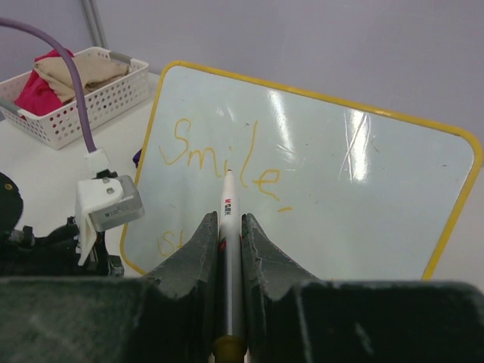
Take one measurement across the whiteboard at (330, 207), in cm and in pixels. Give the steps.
True size: about 34.7 cm
Endpoints: (141, 162), (448, 236)
Apparent size = sqrt((448 - 141)^2 + (236 - 162)^2) = 316 px
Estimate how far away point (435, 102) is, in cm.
61.8
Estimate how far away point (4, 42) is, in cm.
74.4
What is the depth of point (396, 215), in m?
0.29
